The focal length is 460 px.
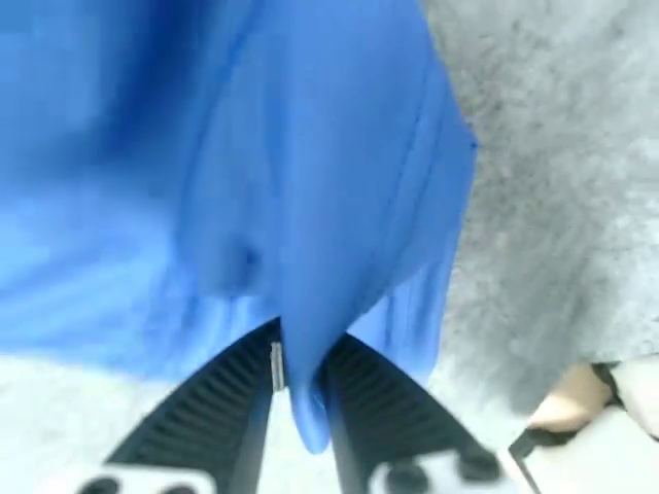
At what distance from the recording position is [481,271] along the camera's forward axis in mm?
163

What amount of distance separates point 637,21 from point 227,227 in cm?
12.8

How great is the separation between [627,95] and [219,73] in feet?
0.385

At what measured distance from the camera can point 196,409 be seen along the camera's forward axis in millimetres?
93

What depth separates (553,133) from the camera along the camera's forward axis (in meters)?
0.142

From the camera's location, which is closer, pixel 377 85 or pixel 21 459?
pixel 377 85

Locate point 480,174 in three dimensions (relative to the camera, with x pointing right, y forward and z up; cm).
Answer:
(4.8, 14.5, 2.3)

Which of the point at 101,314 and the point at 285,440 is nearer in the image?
the point at 101,314

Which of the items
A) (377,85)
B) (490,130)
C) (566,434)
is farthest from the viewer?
(566,434)

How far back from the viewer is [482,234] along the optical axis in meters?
0.156

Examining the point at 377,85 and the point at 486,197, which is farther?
the point at 486,197

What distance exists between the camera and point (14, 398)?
0.167m

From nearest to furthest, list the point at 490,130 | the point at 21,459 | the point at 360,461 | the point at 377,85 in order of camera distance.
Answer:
1. the point at 360,461
2. the point at 377,85
3. the point at 490,130
4. the point at 21,459

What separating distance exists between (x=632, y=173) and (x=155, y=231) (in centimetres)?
15.0

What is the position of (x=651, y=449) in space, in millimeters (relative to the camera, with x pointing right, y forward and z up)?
(130, 186, -81)

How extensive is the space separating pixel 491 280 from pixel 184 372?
0.365 ft

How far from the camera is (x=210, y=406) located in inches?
3.72

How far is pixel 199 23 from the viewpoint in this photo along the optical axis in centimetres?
11.3

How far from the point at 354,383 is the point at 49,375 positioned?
12.1cm

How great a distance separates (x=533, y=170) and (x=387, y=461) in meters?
0.106

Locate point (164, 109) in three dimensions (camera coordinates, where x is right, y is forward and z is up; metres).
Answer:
(-0.043, 0.123, 0.036)

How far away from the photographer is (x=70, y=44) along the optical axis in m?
0.116

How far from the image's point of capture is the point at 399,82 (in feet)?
0.393
